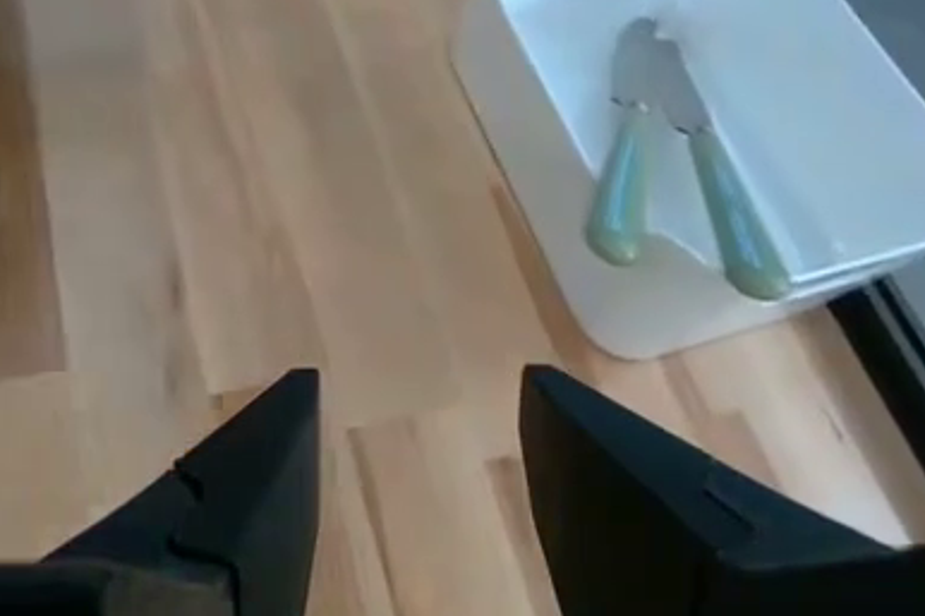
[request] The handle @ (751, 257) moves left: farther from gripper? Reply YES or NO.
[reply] NO
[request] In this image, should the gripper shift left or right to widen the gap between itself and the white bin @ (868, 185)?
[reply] left
